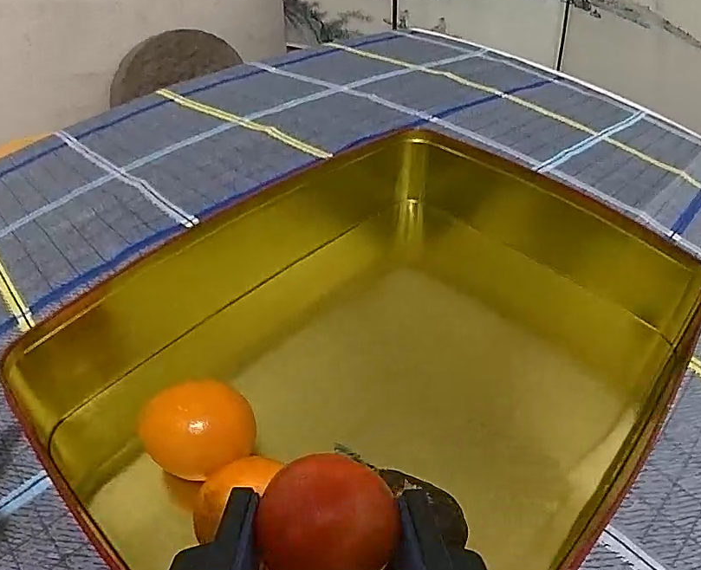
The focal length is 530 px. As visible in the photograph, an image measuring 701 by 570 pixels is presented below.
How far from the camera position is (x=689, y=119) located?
29.73 inches

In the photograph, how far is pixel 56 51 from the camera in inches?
50.43

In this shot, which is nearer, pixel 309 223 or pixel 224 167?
pixel 309 223

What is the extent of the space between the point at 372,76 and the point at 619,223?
340 mm

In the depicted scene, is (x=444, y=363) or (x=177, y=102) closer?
(x=444, y=363)

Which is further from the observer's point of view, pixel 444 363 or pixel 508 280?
pixel 508 280

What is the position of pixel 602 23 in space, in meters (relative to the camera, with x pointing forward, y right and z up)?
(0.888, 0.498, 0.537)

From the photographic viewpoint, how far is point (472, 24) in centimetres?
117.5

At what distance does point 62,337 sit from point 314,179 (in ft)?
0.429

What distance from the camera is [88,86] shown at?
1.398 metres

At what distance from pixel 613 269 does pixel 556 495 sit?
118 mm

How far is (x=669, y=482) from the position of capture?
171mm

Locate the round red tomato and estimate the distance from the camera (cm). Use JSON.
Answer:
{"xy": [327, 523], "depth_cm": 9.4}

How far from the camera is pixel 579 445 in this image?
7.29 inches

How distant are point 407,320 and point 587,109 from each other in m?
0.362

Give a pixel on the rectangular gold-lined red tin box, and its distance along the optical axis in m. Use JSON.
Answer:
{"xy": [503, 298], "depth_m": 0.247}

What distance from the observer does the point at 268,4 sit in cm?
164.2

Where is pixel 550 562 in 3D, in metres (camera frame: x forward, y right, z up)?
(0.149, 0.068, -0.089)

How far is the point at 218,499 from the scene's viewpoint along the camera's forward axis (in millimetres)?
137
